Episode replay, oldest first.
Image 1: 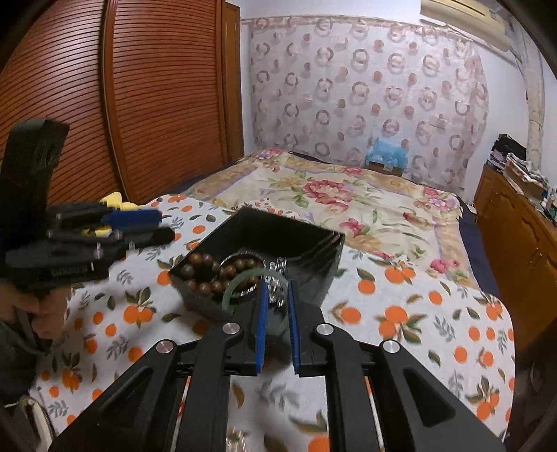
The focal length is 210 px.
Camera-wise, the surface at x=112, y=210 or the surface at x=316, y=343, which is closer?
surface at x=316, y=343

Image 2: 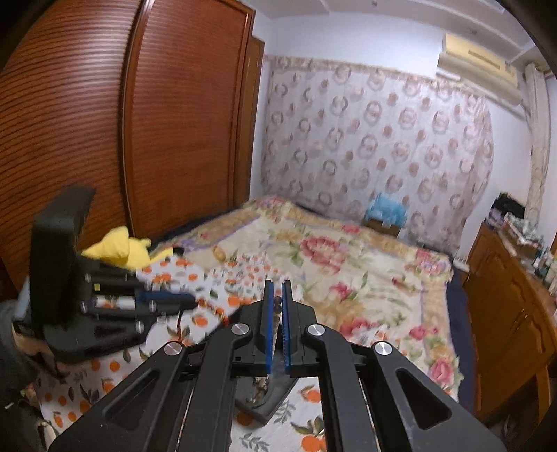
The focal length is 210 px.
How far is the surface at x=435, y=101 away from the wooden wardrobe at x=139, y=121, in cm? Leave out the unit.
213.2

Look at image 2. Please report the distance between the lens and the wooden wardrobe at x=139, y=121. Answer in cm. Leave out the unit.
67.0

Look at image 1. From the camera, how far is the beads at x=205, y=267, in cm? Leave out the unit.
20.3

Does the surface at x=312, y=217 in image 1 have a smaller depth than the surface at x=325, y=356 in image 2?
no

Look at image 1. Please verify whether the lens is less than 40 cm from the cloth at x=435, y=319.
yes

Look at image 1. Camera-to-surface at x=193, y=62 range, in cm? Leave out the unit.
79.2

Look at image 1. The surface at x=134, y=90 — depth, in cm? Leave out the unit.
59.9

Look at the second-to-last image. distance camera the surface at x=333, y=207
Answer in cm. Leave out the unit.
91.9

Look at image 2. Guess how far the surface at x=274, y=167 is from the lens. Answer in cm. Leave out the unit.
226.5

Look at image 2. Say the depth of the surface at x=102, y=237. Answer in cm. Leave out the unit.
72.0

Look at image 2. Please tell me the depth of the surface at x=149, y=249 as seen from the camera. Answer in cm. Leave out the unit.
84.3

